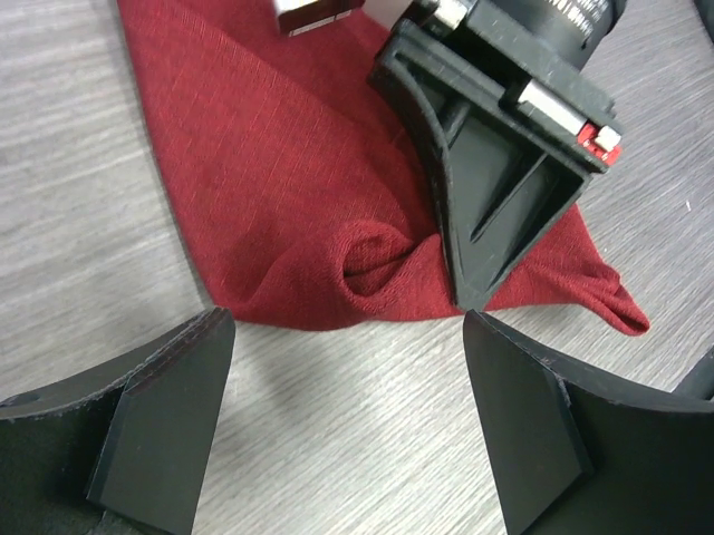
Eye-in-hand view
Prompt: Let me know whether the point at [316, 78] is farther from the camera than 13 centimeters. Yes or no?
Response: yes

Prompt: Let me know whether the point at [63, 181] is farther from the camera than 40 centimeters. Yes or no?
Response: no

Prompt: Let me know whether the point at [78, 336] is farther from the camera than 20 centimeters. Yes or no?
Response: no

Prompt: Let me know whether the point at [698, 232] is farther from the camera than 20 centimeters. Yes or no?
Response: yes

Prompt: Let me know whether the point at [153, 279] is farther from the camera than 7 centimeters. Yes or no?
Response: yes

